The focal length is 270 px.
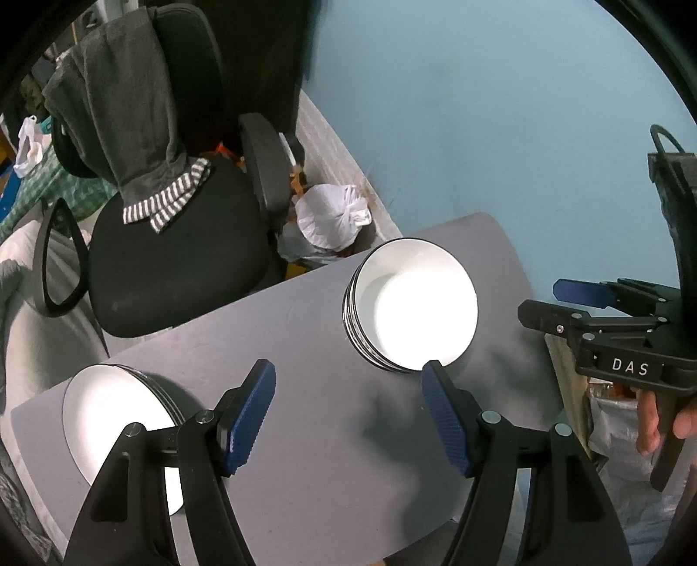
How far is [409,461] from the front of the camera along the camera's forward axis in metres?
0.256

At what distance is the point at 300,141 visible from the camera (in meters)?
0.925

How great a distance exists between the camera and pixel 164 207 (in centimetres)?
47.3

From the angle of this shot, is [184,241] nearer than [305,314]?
No

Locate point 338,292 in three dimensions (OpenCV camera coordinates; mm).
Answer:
(-9, -2, 292)

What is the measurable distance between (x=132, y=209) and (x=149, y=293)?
8.61 inches

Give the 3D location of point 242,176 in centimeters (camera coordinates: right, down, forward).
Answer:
(-23.7, -26.8, 53.8)

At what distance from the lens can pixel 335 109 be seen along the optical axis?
63.2cm

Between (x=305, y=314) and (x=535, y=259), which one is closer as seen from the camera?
(x=305, y=314)

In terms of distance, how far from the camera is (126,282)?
0.425m

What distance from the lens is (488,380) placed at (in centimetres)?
30.0

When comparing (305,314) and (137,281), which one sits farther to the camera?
(137,281)

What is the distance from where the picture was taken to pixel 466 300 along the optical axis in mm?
218

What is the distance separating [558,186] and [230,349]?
44.3cm

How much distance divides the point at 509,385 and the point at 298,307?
11.78 inches

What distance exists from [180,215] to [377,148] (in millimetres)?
479

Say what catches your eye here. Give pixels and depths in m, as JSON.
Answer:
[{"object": "black office chair", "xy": [174, 253], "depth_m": 0.466}, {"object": "white tied bag", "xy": [331, 218], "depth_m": 0.679}, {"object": "grey table", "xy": [313, 436], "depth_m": 0.247}, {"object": "blue wall", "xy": [500, 109], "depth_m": 0.261}]

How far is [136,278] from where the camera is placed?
43.3 centimetres
